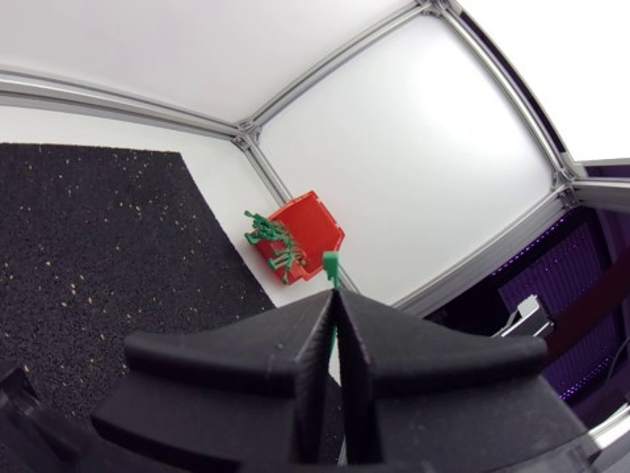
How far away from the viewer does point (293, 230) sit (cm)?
77.1 cm
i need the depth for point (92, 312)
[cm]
22.7 cm
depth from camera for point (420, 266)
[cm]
83.1 cm
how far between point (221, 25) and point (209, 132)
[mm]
310 mm
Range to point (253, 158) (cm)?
85.9 cm
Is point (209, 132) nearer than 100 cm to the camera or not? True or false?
true
